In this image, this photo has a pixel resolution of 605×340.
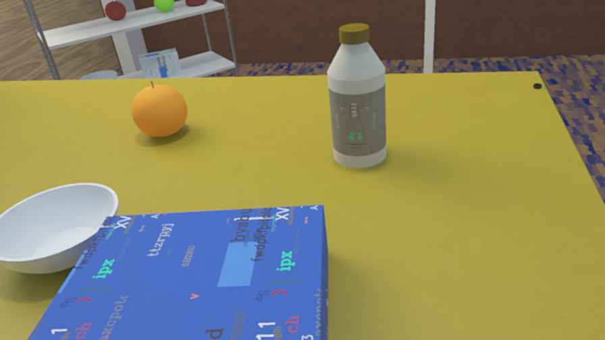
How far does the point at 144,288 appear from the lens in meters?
0.34

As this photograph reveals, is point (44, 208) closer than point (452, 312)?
No

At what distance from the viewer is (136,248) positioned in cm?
37.5

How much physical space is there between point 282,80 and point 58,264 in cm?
47.9

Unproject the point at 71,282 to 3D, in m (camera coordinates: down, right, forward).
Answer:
(0.081, -0.166, 0.349)

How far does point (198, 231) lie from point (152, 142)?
303 millimetres

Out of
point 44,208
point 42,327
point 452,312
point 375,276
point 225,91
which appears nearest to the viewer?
point 42,327

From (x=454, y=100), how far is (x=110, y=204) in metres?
0.46

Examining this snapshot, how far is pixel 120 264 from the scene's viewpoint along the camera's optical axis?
361mm

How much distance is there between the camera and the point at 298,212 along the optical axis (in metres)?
0.39

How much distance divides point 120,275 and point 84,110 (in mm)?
502

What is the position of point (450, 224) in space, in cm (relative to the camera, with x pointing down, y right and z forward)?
(4.9, 13.5, 44.1)

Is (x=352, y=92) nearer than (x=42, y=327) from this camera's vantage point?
No

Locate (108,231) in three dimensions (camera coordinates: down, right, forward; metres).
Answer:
(0.051, -0.159, 0.398)

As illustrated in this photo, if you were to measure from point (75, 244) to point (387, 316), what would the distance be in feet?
0.86

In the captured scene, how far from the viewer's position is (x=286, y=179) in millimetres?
535

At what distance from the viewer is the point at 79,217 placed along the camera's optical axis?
0.49m

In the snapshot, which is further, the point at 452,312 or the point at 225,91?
the point at 225,91

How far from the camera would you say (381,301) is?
0.37 metres

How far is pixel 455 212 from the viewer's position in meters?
0.46

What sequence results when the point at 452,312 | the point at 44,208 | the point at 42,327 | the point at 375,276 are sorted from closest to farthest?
the point at 42,327 → the point at 452,312 → the point at 375,276 → the point at 44,208

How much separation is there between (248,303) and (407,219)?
0.20 metres

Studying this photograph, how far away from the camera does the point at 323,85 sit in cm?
75.8
